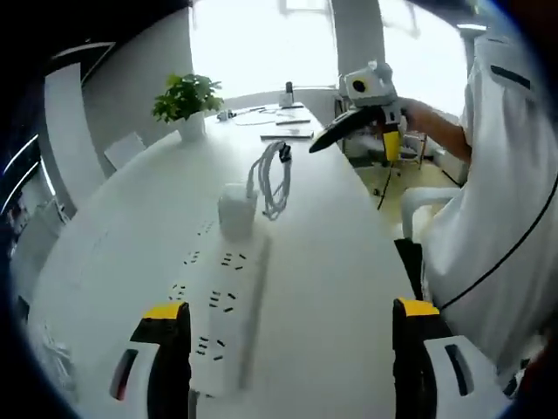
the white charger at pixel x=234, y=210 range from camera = 7.4 in.
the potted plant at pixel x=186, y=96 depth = 23.2 in.
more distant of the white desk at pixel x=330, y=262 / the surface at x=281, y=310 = The white desk at pixel x=330, y=262.
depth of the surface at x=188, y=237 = 9.6 in.
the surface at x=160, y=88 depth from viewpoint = 61.4 in.
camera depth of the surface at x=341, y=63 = 58.1 in.
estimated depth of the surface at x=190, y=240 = 9.5 in.
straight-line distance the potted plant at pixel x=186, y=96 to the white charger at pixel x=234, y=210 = 30.2 in.
